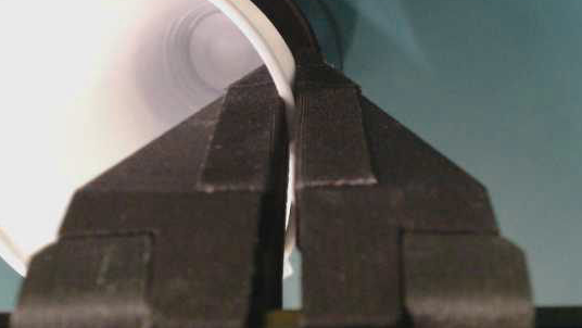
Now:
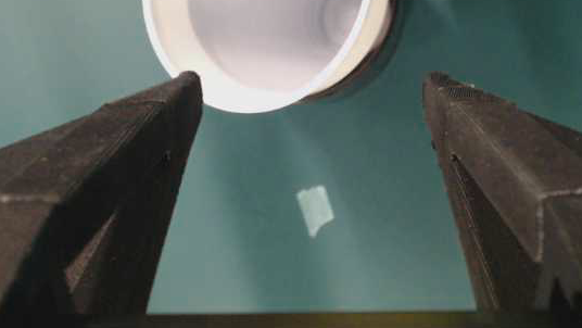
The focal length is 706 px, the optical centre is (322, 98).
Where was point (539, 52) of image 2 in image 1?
[509, 75]
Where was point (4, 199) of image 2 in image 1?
on the gripper
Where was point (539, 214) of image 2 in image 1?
on the gripper
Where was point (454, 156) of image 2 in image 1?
on the gripper
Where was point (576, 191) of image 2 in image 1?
on the gripper
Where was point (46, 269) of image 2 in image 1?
on the gripper
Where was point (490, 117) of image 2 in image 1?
on the gripper
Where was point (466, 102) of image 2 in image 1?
on the gripper
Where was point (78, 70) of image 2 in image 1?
out of view
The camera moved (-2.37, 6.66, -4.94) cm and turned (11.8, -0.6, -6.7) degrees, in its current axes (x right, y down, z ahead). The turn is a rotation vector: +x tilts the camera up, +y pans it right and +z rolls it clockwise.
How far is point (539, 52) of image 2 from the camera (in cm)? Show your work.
Same point in image 1: (509, 75)
Lens distortion: small
With the camera's turn undone = (509, 75) rotated by (-11.8, 0.6, 6.7) degrees = (513, 245)
Shift in y = 245 - 52 = 193 px
Pixels from centre = 245 - 98 = 147 px
Depth = (focal length * move down - pixels from centre * move ahead) / shift = (706 * 6.66 - 147 * (-4.94)) / 193 = (4701.96 - (-726.18)) / 193 = 5428.14 / 193 = 28.1 cm
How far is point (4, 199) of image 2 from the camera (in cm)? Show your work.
Same point in image 1: it moves with the camera, so can't triangulate
Estimated depth ~ 8.3 cm
